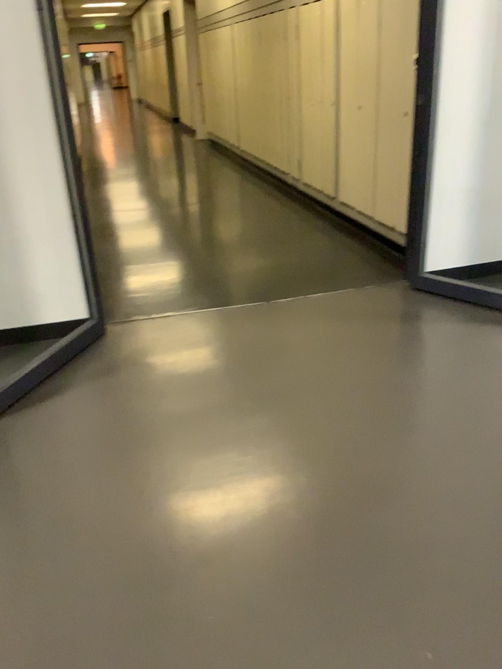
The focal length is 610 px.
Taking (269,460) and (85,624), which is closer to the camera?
(85,624)

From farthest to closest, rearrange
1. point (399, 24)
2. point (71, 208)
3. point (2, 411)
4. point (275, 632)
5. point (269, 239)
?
point (269, 239) → point (399, 24) → point (71, 208) → point (2, 411) → point (275, 632)

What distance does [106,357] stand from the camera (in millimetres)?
3159

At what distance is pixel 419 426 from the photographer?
8.05 ft

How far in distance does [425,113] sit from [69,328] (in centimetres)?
237

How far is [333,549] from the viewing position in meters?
1.87

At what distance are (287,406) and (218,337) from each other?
82 cm

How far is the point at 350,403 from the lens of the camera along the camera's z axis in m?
2.64

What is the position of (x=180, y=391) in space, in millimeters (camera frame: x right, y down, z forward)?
(-320, 261, 2804)

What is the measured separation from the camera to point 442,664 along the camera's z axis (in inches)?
59.2

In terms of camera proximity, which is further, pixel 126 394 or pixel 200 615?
pixel 126 394

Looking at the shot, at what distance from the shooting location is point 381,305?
362cm

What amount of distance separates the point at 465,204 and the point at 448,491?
2.24 meters

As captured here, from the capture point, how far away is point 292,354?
309 centimetres

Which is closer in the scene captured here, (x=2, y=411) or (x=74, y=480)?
(x=74, y=480)

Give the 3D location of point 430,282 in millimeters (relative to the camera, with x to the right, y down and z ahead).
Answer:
(1109, -320, 3789)

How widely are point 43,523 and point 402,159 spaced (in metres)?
3.25

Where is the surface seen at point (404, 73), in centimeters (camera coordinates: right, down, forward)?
(99, -168, 394)

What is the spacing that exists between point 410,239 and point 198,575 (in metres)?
2.69

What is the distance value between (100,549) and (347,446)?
977mm

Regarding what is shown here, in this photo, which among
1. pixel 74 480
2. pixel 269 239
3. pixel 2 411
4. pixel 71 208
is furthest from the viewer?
pixel 269 239

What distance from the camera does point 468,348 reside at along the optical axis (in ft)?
10.0

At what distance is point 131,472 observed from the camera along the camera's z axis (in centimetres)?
227
